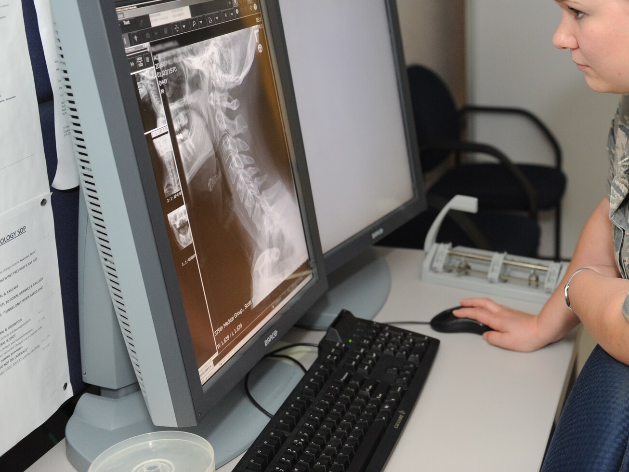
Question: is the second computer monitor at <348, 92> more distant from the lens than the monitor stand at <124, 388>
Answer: Yes.

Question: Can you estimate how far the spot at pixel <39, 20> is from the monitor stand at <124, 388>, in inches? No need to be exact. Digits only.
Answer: 17

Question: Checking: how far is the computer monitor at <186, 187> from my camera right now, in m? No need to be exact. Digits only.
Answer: 1.08

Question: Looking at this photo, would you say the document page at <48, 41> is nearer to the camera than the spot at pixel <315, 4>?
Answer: Yes.

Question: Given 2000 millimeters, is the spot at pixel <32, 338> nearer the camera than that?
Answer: Yes.

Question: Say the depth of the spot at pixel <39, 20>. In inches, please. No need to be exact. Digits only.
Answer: 47

